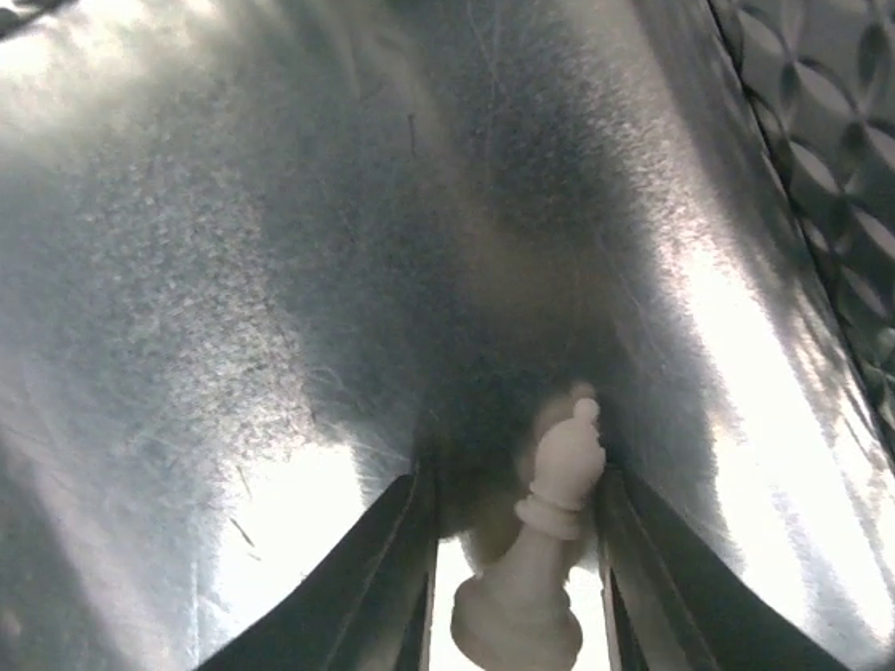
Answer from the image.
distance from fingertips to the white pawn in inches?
0.6 in
